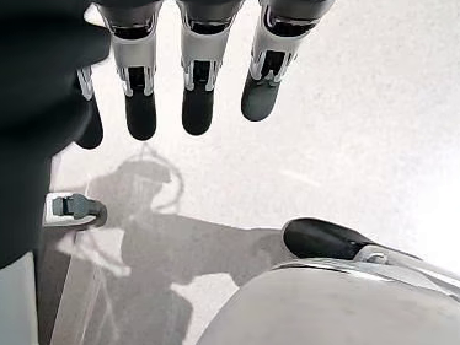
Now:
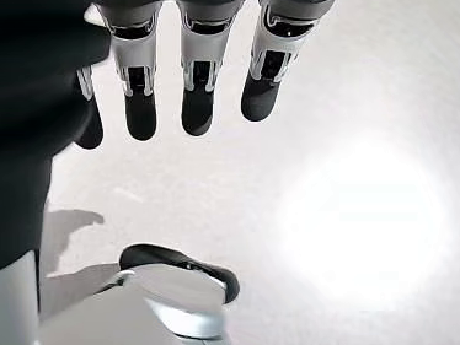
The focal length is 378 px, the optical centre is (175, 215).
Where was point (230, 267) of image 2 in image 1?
[389, 246]
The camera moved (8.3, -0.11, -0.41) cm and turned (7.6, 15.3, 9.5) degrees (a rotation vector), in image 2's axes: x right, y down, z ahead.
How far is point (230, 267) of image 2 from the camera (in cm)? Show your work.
In image 1: (389, 246)
Lens distortion: small
Without the rotation = (389, 246) rotated by (-7.6, -15.3, -9.5) degrees = (279, 266)
Shift in x = 279 − 230 = 49 px
Pixels from centre = 279 − 175 = 104 px
Depth = (focal length × move right − pixels from centre × move ahead) ÷ shift = (378 × 8.3 − 104 × (-0.41)) ÷ 49 = (3137.4 − (-42.64)) ÷ 49 = 3180.04 ÷ 49 = 64.9 cm
